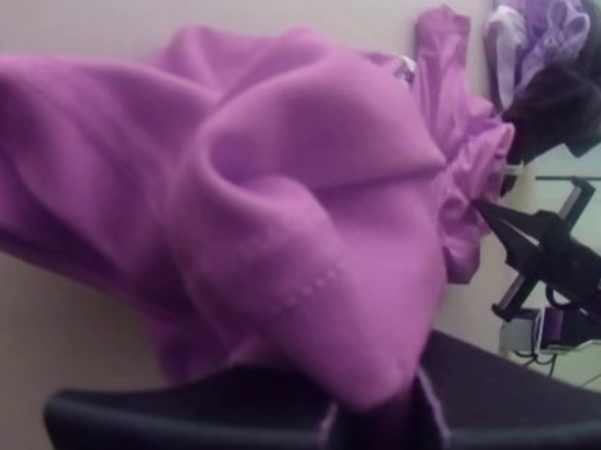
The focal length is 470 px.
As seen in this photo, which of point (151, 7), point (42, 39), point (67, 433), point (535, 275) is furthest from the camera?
point (535, 275)

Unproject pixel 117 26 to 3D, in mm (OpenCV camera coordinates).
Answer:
(-80, -81, 173)

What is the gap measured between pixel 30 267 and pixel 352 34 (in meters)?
0.261

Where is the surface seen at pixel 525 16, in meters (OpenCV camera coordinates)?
(0.315, -0.303, 0.570)

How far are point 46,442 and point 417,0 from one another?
444mm

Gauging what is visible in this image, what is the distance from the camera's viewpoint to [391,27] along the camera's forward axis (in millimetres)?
363

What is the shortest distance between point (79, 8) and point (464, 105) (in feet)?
1.268

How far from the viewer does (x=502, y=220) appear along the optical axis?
422mm

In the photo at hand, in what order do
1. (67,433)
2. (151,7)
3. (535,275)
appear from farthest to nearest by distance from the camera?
(535,275) → (151,7) → (67,433)

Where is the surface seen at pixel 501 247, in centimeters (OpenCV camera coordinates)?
(31.2, 3.7, 68.5)

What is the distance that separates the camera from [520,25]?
1.840 feet

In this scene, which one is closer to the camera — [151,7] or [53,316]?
[53,316]

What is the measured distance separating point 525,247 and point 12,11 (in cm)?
43.7

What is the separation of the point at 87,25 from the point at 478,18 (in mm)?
558

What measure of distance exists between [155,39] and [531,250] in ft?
1.231

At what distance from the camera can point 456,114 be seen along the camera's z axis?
0.431 meters

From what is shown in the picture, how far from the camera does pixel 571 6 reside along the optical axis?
0.527 metres

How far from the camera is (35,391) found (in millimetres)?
150

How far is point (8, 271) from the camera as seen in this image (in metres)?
0.144

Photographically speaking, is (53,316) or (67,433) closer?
(67,433)

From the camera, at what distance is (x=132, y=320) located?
0.188 metres

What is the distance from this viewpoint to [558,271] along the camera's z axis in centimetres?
39.8

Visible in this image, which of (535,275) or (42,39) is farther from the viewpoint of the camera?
(535,275)
